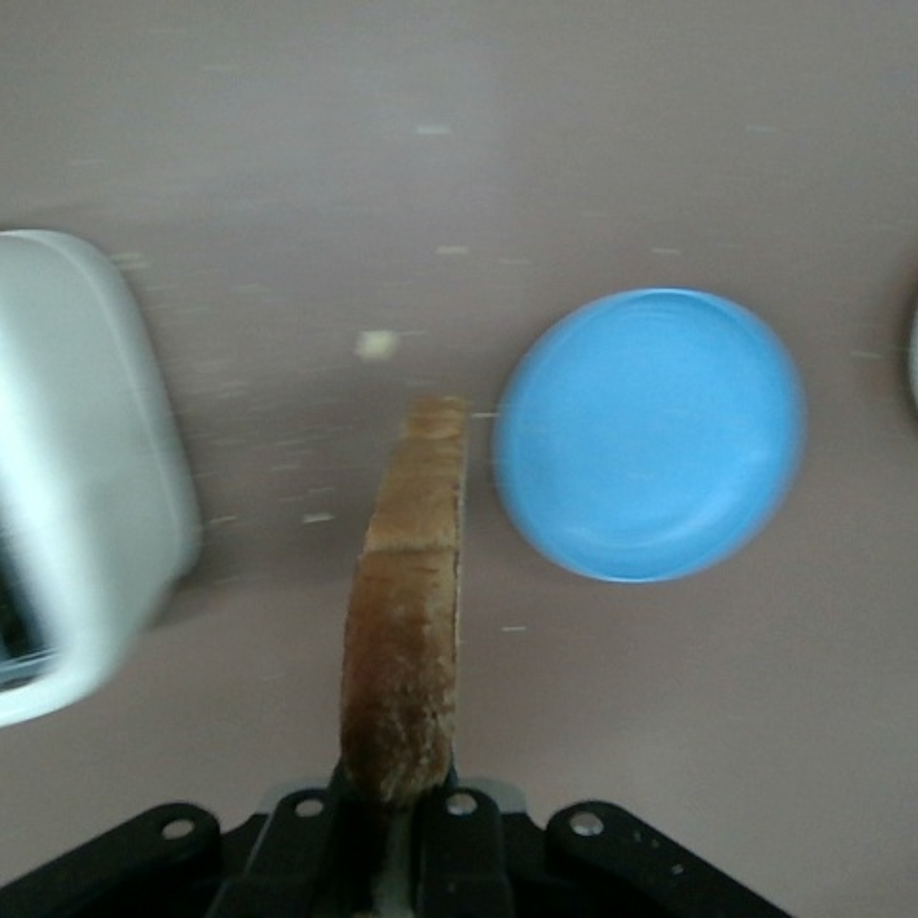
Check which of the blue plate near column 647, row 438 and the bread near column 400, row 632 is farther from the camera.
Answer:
The blue plate, it's more distant.
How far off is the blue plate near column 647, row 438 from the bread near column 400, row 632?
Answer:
They're about 41.0 centimetres apart.
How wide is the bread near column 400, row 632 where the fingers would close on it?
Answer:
My estimate is 1.8 centimetres.
